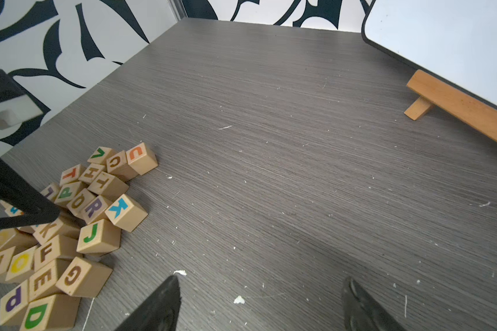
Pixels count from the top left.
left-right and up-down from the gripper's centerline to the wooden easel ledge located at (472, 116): 213 mm to the right, 47 mm up.
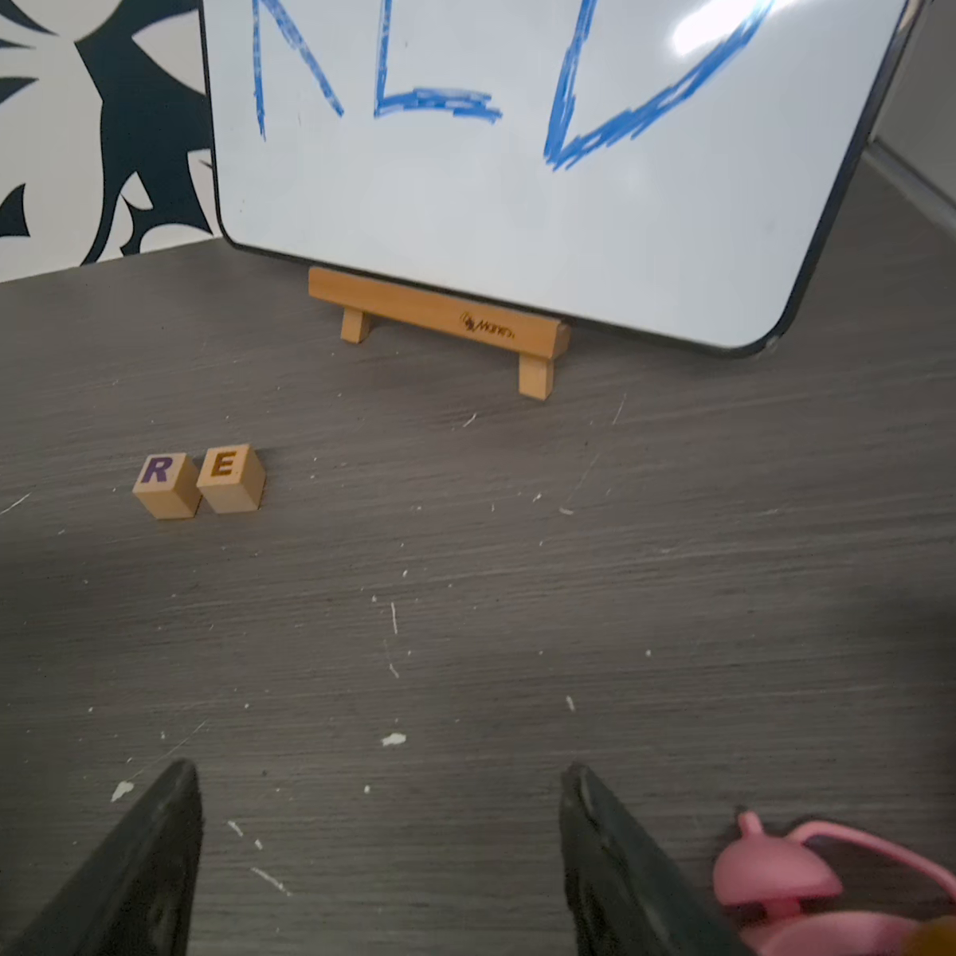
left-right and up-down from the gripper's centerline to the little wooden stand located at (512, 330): 63 mm to the right, 23 mm up.
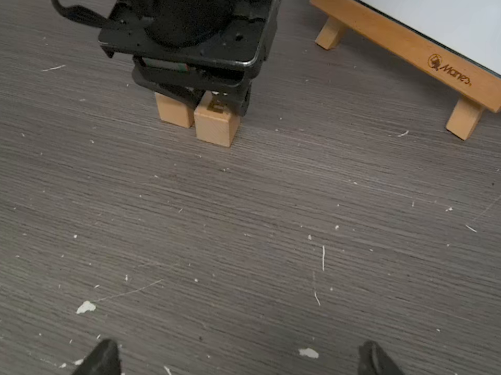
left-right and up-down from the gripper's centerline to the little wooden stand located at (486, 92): 168 mm to the right, 13 mm up.
